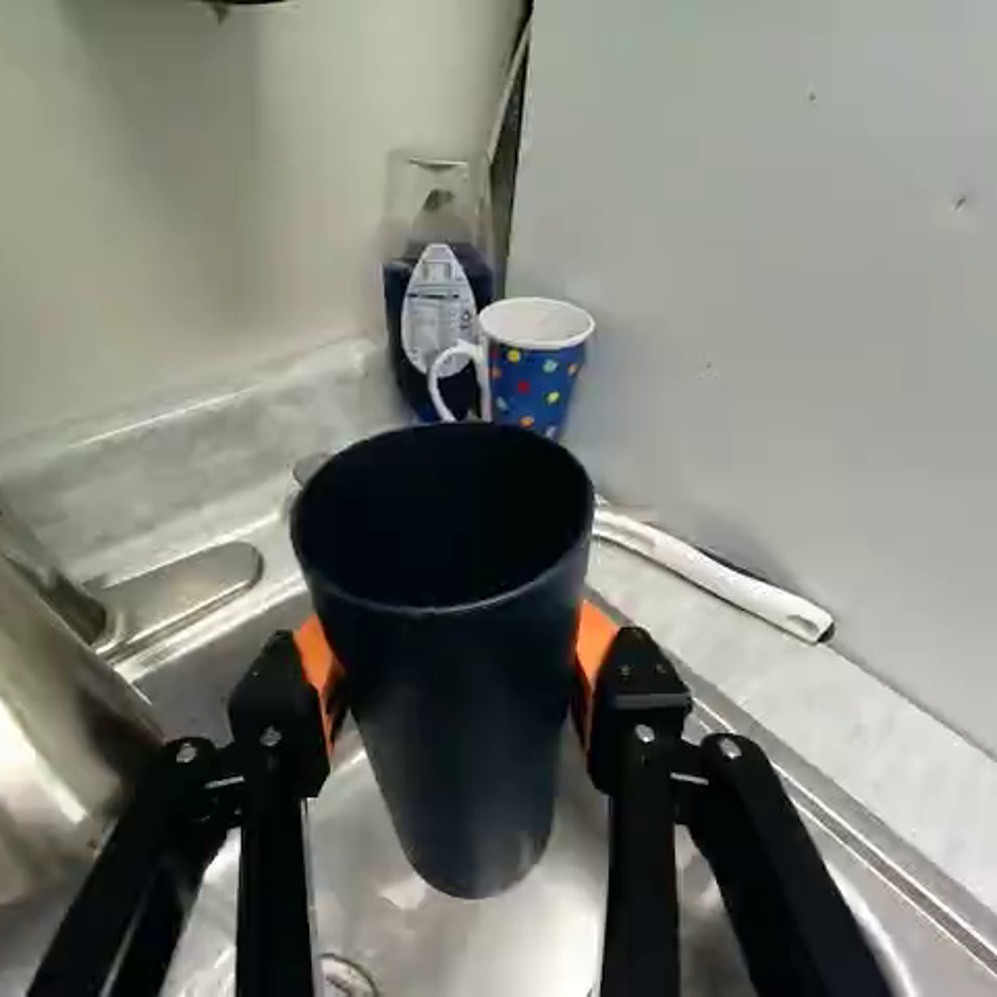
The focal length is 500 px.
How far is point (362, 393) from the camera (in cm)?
46.7
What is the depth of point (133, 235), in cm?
31.4
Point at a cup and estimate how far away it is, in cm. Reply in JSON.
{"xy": [528, 358], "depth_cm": 35.7}
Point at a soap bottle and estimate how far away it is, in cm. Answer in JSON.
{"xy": [437, 271], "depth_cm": 37.8}
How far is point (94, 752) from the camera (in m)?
0.11
